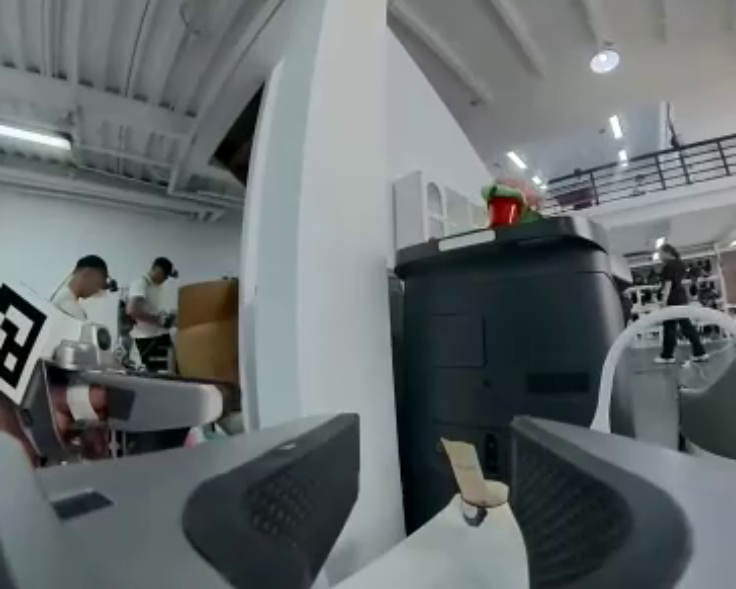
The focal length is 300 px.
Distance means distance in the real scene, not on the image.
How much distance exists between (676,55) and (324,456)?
22.973 ft

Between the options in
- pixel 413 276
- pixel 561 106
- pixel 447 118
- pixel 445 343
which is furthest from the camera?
pixel 561 106

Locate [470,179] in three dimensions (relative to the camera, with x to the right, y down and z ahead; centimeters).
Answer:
(99.4, -115.9, 279.0)

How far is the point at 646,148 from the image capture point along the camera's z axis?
385.2 cm

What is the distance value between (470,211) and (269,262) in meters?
2.135

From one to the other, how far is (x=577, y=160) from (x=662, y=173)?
180.5 cm

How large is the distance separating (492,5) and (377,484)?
6.202 metres

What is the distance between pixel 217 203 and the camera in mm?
3543

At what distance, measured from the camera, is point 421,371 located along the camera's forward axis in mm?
735

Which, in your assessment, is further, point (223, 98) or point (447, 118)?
point (447, 118)

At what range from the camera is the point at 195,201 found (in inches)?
137.51

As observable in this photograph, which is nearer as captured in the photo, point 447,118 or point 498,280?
point 498,280

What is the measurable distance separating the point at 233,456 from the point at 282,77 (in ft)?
3.281

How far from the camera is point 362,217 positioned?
2.311 feet

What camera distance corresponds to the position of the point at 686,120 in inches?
115.22

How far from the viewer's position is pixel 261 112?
5.493 ft

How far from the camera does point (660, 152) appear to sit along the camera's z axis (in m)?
3.454

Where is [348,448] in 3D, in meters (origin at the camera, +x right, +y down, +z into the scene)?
(-0.009, 0.057, 0.111)

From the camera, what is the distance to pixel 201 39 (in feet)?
5.292

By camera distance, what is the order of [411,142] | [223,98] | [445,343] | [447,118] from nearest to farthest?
[445,343] < [223,98] < [411,142] < [447,118]

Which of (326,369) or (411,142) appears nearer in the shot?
(326,369)

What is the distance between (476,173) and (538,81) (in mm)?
3936

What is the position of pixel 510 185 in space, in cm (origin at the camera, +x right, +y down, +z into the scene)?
(29.1, -22.8, 56.0)
